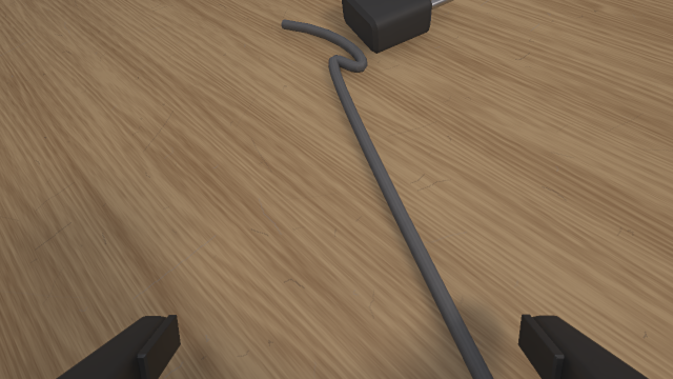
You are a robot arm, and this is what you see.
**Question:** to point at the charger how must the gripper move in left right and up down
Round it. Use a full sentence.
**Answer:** In the wrist camera view, aligning the jaws with the charger takes a move of 2 cm to the right and 10 cm up.

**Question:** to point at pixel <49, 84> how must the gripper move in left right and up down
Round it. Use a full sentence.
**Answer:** In the wrist camera view, aligning the jaws with pixel <49, 84> takes a move of 17 cm to the left and 7 cm up.

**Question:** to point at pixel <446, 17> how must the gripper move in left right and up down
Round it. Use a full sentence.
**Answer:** In the wrist camera view, aligning the jaws with pixel <446, 17> takes a move of 5 cm to the right and 10 cm up.

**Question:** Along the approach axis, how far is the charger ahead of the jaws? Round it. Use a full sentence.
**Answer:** The fingertips would draw even with the charger after a forward move of 10 cm.

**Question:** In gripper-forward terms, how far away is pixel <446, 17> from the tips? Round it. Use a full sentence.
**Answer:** Along the tool axis, pixel <446, 17> sits beyond the tool tip by 13 cm.

